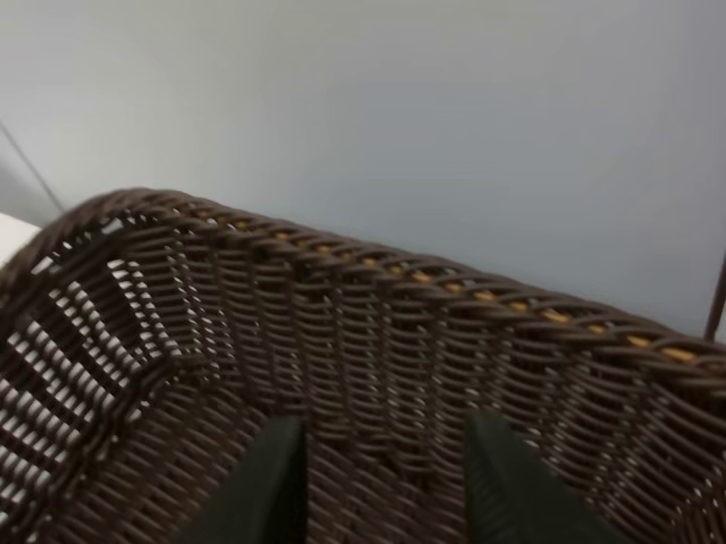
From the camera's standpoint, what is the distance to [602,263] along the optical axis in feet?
0.871

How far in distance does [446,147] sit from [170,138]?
5.66 inches

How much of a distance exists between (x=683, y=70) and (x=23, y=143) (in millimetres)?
353

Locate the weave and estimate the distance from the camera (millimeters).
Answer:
(397, 340), 290 millimeters

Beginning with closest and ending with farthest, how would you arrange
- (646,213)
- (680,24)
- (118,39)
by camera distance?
(680,24) → (646,213) → (118,39)

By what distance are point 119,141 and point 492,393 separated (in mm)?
225

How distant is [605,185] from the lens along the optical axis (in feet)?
0.786

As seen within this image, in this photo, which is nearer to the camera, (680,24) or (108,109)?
(680,24)

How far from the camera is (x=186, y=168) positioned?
0.341 m

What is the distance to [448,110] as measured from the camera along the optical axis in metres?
0.247

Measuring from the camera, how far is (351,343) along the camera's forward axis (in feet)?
1.010

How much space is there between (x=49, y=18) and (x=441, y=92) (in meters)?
0.185

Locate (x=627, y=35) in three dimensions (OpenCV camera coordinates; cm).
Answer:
(7.7, -7.0, 20.0)

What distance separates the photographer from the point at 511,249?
282 mm

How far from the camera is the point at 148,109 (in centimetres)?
32.3

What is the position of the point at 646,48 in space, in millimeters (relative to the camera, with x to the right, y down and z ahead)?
(82, -66, 199)

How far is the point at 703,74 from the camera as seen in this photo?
0.646 feet

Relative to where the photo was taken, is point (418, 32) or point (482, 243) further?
point (482, 243)
